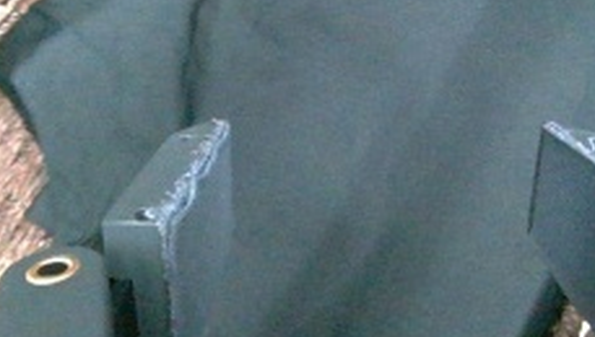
How much is the distance from the spot at [546, 58] to the dark green folded cloth at [396, 73]? Report lengths in cm. No need to be exact. Return JSON.
Answer: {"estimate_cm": 5}
What's the camera depth reading for the dark green folded cloth at [396, 73]? Report lengths in cm. No need to be exact. Return JSON.
Answer: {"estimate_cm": 18}
The spot at [546, 58] is further than the spot at [146, 237] by how much? Report lengths in cm. No need to be exact. Return JSON.
Answer: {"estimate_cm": 11}
What's the distance to the spot at [14, 22] from the camera position? Report lengths in cm. No need to be exact. Return JSON.
Answer: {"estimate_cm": 24}
i need the depth for the spot at [24, 14]
Report lengths in cm. No need to be exact. Return JSON.
Answer: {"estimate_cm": 22}
